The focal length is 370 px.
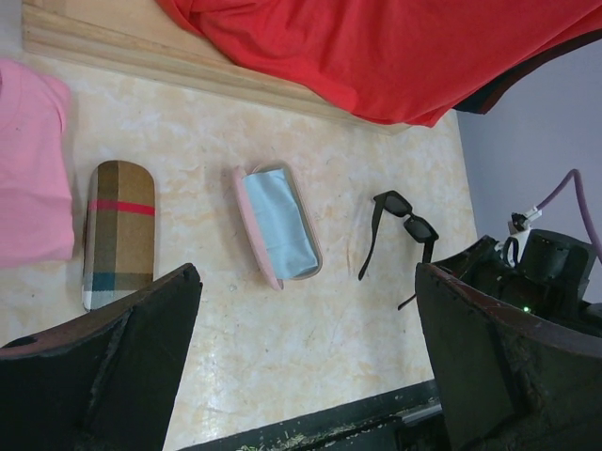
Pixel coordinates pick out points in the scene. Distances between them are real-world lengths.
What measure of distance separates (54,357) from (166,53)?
1.361 feet

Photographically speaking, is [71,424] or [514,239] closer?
[71,424]

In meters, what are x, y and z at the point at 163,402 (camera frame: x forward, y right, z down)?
(0.112, -0.044, 0.054)

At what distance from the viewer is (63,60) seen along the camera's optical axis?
0.39 m

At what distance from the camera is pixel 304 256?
477mm

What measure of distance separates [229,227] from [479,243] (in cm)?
37.0

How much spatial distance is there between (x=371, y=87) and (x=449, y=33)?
124mm

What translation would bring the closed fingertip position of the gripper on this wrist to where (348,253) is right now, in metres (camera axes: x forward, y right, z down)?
(0.422, 0.065, 0.023)

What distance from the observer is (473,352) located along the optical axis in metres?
0.10

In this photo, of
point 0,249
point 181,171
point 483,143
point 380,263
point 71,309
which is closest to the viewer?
point 0,249

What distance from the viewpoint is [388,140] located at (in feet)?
2.27

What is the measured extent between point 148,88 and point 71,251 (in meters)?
0.21

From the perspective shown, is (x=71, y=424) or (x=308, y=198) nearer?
(x=71, y=424)

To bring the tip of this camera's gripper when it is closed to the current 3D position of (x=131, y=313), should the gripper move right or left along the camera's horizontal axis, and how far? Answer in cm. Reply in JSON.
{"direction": "left", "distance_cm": 4.6}

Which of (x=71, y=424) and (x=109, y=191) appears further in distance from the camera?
(x=109, y=191)

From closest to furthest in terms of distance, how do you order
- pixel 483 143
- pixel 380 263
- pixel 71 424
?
pixel 71 424
pixel 380 263
pixel 483 143

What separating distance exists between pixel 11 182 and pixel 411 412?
23.96 inches

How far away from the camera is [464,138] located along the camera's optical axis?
2.859ft

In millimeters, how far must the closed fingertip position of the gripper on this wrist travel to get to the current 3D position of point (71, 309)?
303

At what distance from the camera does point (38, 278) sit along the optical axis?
1.097ft

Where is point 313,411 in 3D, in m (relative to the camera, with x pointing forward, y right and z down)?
(0.477, 0.010, 0.242)

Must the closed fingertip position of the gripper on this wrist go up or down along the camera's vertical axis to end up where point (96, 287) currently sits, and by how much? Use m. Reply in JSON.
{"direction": "down", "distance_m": 0.037}

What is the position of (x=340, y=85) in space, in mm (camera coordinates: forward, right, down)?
(537, 50, -205)

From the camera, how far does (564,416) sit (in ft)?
0.21

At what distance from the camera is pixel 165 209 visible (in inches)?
16.44

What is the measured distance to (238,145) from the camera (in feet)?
1.62

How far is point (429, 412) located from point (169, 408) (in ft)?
1.95
